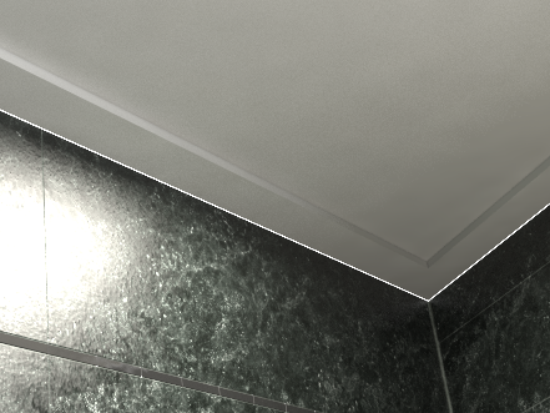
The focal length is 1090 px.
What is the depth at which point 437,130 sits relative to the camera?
10.6 ft

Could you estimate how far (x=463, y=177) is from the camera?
11.5 feet

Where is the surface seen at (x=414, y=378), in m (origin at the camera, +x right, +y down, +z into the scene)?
(0.51, 0.63, 3.97)

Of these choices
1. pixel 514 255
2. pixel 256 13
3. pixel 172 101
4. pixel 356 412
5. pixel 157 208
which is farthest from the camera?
pixel 514 255

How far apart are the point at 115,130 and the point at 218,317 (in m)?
0.62

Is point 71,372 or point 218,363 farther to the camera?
point 218,363

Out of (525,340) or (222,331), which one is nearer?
(222,331)

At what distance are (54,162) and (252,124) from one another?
0.54 meters

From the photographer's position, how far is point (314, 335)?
356 centimetres

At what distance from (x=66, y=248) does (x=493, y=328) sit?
1.73 m

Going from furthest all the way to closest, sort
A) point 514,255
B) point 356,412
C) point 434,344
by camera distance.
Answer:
point 434,344, point 514,255, point 356,412

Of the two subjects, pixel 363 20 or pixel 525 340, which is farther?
pixel 525 340

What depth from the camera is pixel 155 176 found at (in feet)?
10.5

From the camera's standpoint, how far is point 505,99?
3.10 m

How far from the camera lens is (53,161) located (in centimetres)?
290

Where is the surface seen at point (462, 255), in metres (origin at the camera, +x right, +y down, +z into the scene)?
(0.69, 0.18, 3.96)

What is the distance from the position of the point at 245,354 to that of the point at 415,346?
1.06m

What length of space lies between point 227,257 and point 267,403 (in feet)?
1.50

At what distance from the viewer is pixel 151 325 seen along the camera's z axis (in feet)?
9.69

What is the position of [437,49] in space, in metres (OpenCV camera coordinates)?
(0.43, -0.42, 2.85)

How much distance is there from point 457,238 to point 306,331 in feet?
2.34

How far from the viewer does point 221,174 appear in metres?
3.24

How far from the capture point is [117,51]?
2719 millimetres
